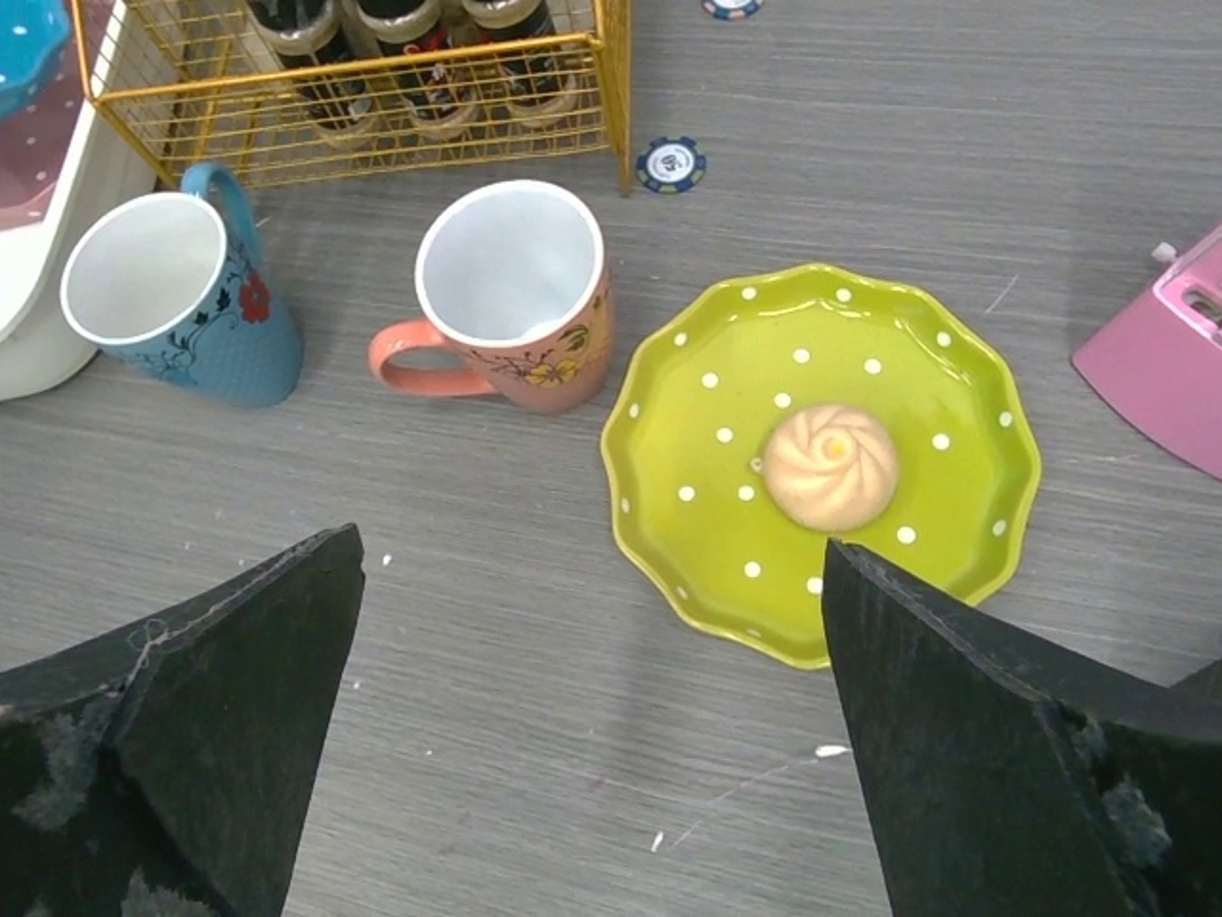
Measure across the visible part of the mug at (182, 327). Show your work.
True size ≈ 9.9 cm
Opposite edges: (133, 200), (210, 396)
Size in pixels = sqrt((210 - 133)^2 + (396 - 200)^2) = 211 px
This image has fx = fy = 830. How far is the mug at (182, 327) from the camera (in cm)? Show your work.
Distance = focal length * true size / size in pixels = 830 * 9.9 / 211 = 38.9 cm
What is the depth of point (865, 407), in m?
0.399
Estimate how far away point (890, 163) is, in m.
0.456
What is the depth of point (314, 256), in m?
0.493
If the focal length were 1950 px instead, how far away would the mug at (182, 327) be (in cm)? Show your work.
Distance = focal length * true size / size in pixels = 1950 * 9.9 / 211 = 91.5 cm
